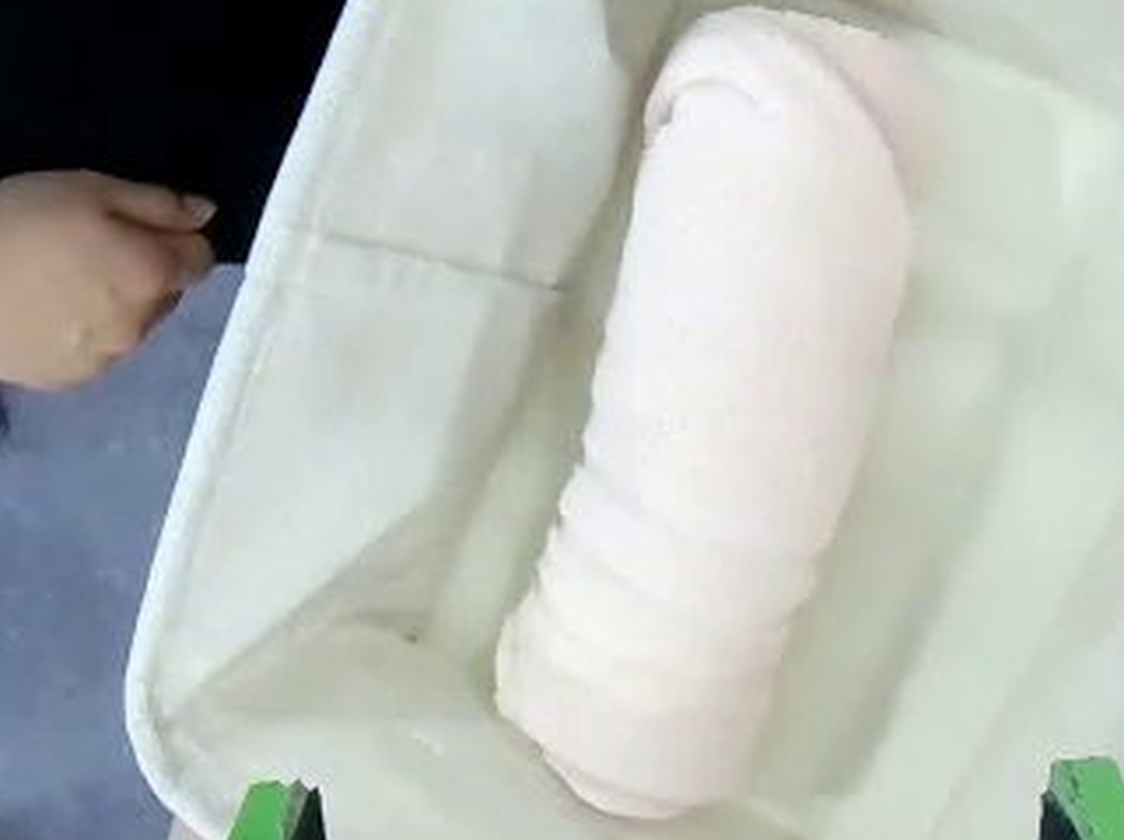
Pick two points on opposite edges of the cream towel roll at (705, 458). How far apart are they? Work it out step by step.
Actual size ≈ 22.1 cm
Edges: (609, 811), (826, 21)
Size in pixels = √((826 − 609)² + (811 − 21)²) = 819 px
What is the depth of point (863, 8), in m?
0.325
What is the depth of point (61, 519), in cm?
169.8
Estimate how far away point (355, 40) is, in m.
0.247
